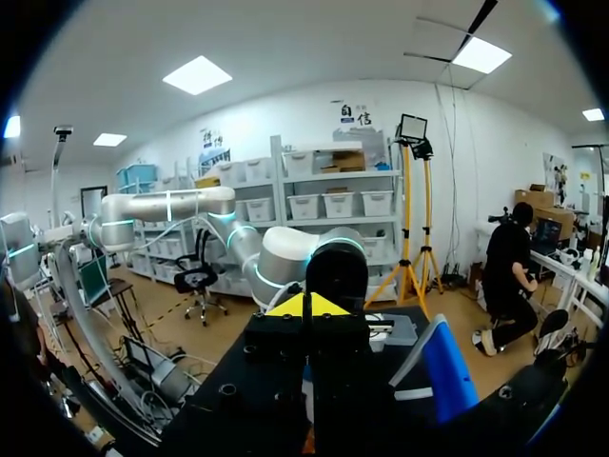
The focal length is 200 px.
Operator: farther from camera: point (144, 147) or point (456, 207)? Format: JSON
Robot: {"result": "point (144, 147)"}
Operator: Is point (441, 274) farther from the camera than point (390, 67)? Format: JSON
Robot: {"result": true}
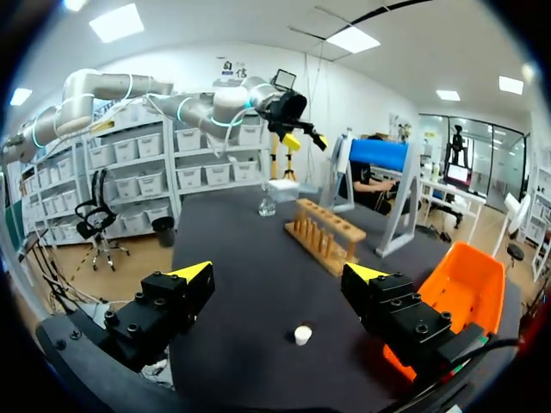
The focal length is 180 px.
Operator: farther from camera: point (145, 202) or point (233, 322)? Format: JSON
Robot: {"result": "point (145, 202)"}
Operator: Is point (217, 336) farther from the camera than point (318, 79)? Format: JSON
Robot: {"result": false}
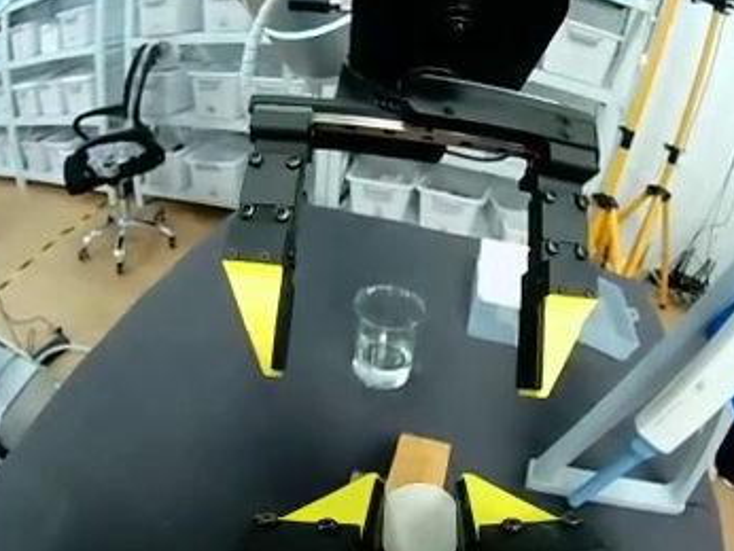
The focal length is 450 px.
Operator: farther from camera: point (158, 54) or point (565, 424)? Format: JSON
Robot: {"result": "point (158, 54)"}
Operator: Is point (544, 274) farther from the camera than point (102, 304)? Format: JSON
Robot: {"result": false}
